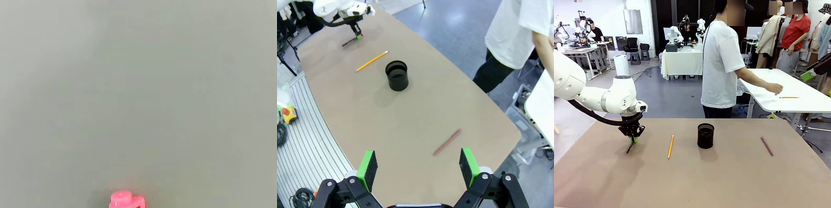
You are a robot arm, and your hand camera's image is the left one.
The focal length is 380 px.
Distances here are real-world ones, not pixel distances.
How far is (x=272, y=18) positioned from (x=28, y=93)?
0.308ft

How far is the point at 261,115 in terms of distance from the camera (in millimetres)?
141

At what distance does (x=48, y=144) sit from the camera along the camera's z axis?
14.5cm

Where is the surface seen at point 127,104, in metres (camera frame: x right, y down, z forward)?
(-0.004, 0.000, 0.141)

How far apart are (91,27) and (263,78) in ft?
0.214

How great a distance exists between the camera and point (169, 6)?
132mm

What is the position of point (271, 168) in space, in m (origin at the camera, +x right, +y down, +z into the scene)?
(0.053, 0.025, 0.146)

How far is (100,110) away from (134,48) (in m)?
0.026

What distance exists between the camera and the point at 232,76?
0.137 metres

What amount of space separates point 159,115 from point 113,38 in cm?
3.3

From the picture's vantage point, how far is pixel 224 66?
13.6 centimetres

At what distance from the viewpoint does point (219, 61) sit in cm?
13.6

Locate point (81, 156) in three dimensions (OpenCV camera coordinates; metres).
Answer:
(-0.022, 0.020, 0.146)

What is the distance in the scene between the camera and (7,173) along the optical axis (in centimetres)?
14.8

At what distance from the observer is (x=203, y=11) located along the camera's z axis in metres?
0.132

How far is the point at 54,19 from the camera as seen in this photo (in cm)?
13.4

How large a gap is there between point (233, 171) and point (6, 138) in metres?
0.090

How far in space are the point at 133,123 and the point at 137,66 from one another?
0.070 ft
